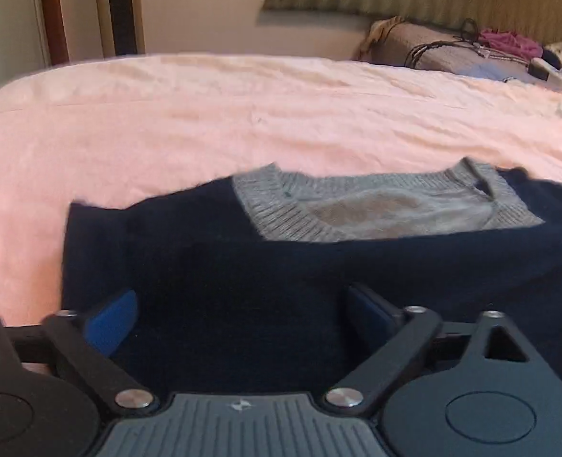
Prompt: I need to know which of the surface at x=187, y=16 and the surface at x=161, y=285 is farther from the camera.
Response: The surface at x=187, y=16

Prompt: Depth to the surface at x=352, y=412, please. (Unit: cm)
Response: 6.1 centimetres

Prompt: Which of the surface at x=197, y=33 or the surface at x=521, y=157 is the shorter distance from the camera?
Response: The surface at x=521, y=157

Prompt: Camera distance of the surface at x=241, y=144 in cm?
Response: 23.1 centimetres

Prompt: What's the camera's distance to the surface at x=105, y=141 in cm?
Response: 22.5 centimetres

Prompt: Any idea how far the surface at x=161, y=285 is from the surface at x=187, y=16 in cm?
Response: 110.3 centimetres

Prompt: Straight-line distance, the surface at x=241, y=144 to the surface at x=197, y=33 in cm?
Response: 99.1 centimetres

